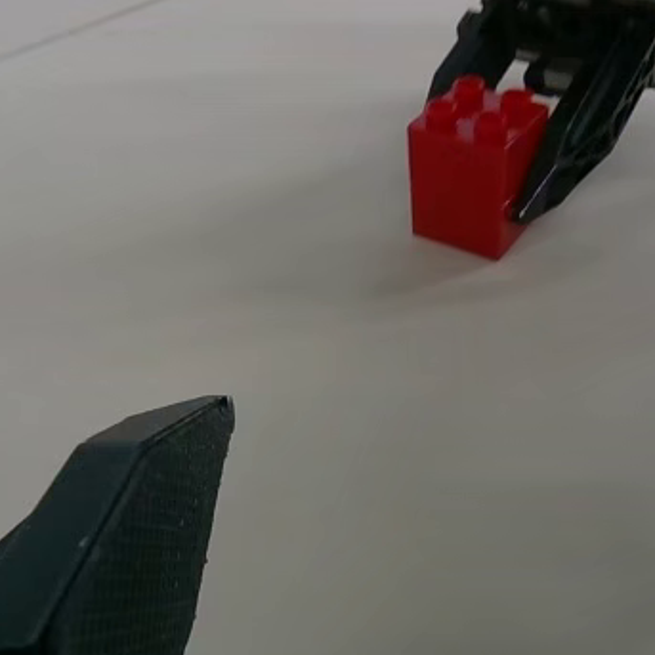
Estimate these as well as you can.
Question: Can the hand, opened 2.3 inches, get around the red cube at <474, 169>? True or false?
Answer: True

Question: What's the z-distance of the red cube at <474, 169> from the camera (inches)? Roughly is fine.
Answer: Around 9 inches

